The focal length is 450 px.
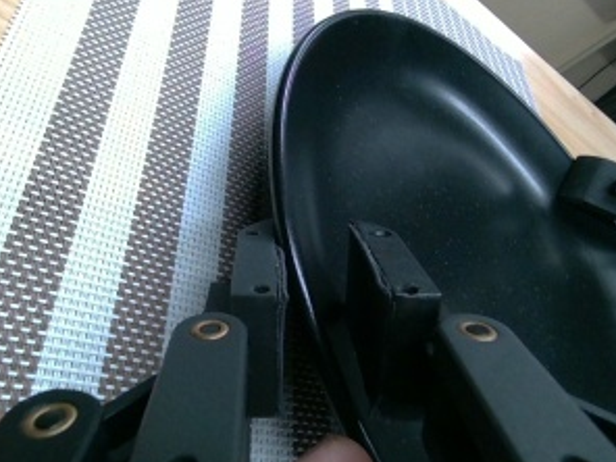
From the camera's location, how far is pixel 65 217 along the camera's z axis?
0.093 m

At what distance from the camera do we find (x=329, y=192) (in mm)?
143

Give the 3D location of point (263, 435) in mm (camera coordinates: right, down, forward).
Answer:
(-9, 42, 90)

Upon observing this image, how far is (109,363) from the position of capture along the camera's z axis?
3.41 inches

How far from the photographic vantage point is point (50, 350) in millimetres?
81

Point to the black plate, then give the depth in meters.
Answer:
(448, 182), 0.200 meters

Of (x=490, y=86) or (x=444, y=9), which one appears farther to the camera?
(x=444, y=9)

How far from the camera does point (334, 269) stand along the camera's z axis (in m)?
0.119

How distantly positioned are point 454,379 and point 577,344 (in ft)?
0.537

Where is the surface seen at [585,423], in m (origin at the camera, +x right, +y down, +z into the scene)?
(0.031, 0.022, 0.052)

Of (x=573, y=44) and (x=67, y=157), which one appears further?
(x=573, y=44)

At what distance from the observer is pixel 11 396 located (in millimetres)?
74

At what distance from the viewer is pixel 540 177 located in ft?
0.752

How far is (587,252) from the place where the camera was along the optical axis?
0.223 m

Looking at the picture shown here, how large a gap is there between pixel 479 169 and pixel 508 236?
1.32 inches

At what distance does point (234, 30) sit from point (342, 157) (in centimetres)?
5.8

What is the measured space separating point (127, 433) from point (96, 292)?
38 mm
